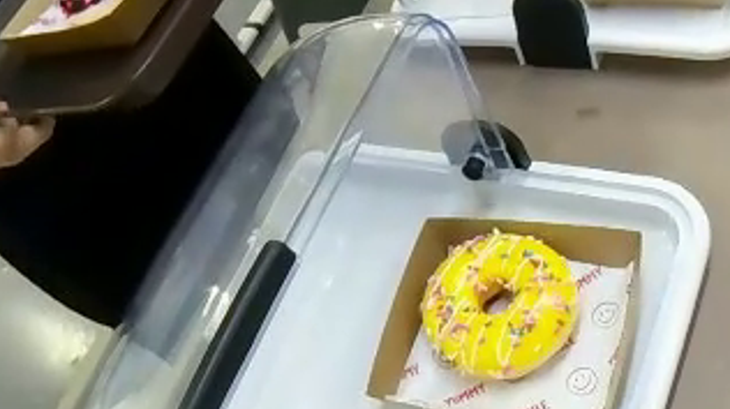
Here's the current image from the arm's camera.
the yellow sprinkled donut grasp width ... 9.3 cm
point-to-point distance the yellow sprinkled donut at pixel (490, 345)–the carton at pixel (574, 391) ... 5.6 cm
